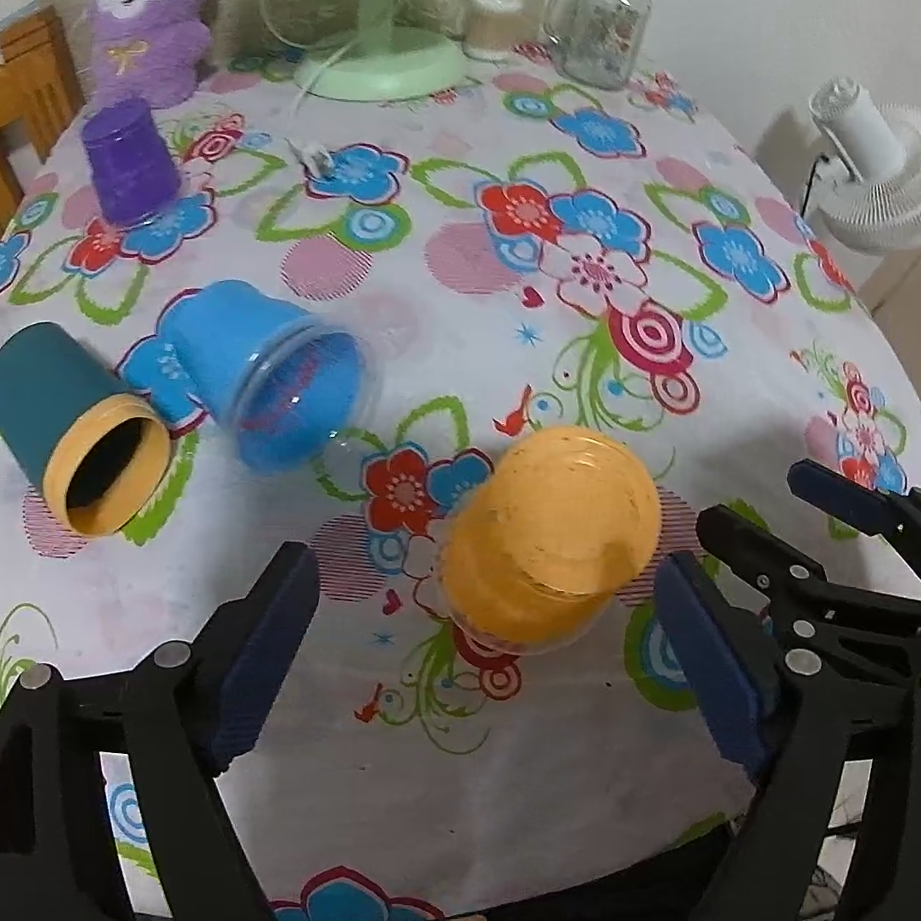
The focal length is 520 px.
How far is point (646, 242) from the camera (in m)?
0.330
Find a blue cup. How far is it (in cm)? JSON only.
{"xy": [304, 375], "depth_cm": 23.8}
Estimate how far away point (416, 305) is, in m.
0.277
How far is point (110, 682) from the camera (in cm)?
6.4
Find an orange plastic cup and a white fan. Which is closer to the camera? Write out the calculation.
Orange plastic cup: pixel (563, 524), depth ≈ 14.2 cm
White fan: pixel (893, 192), depth ≈ 52.8 cm
Compare the depths: 14.2 < 52.8
Closer to the camera: orange plastic cup
